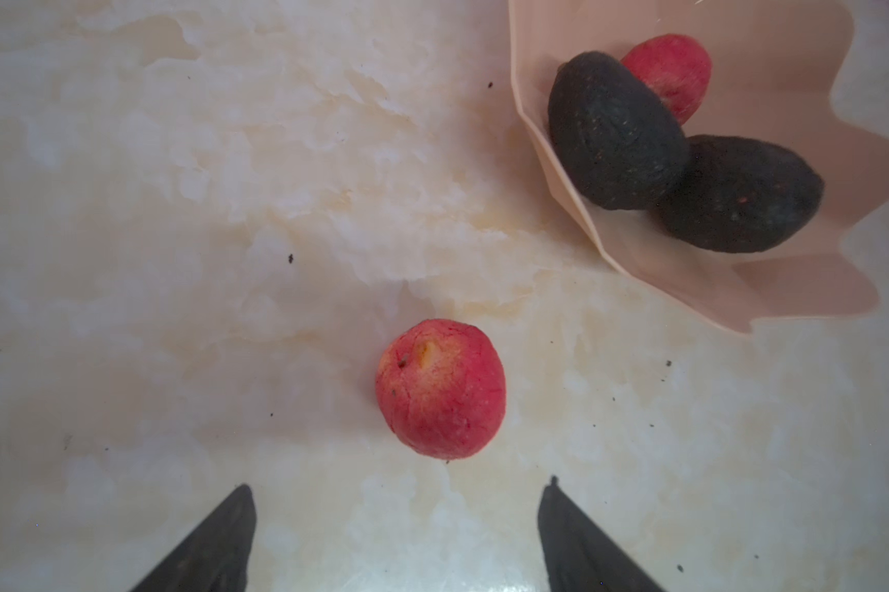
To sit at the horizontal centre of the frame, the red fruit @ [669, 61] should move left.
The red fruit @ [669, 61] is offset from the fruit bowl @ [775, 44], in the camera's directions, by 9.3 cm left, 3.0 cm down and 3.0 cm back.
